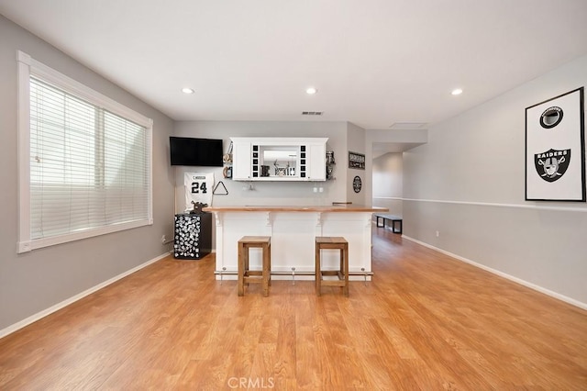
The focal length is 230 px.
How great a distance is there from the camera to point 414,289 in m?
2.93

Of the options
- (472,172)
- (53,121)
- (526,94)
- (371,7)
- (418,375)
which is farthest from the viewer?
(472,172)

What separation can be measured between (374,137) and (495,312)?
406cm

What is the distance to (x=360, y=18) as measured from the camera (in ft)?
6.48

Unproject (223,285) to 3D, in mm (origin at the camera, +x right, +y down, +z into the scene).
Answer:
(-911, 1173, 3025)

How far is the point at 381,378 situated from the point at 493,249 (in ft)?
10.9

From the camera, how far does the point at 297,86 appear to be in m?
3.27

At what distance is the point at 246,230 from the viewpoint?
125 inches

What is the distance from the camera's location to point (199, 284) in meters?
3.08

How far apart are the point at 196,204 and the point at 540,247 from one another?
5.32 metres

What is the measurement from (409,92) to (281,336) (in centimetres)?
360

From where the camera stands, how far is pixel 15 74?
6.70ft

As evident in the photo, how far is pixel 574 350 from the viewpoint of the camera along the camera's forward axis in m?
1.79

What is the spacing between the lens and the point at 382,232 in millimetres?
7168

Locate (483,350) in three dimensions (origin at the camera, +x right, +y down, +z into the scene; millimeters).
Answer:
(1457, 1183, 1784)

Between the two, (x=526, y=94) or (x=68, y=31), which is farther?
(x=526, y=94)

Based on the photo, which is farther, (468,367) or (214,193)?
(214,193)

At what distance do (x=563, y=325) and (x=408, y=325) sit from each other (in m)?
1.43

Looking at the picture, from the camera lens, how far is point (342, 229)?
317cm

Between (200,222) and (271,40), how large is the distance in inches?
128

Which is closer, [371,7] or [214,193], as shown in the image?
[371,7]

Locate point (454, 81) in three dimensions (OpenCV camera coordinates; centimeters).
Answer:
(215, -152, 311)

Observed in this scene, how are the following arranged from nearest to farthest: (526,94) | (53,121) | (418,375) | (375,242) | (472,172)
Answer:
(418,375), (53,121), (526,94), (472,172), (375,242)
